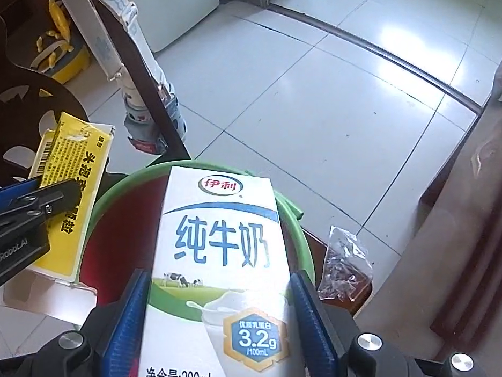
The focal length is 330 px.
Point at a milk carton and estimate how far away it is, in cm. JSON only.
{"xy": [220, 357], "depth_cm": 9.1}
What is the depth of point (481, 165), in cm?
20.6
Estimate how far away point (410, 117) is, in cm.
105.7
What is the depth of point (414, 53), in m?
1.19
